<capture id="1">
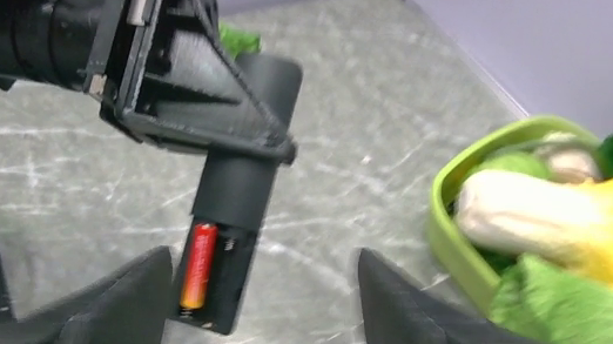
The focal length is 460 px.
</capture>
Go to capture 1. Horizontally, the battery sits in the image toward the left.
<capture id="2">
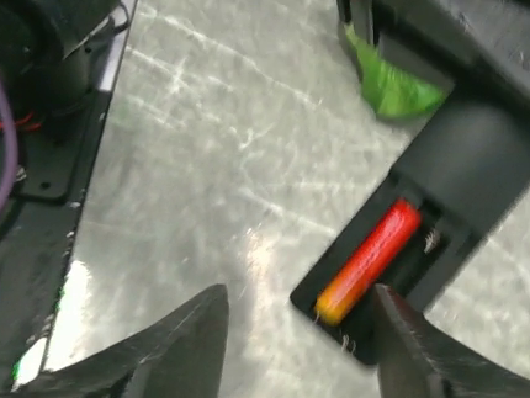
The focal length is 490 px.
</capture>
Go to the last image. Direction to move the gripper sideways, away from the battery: left.
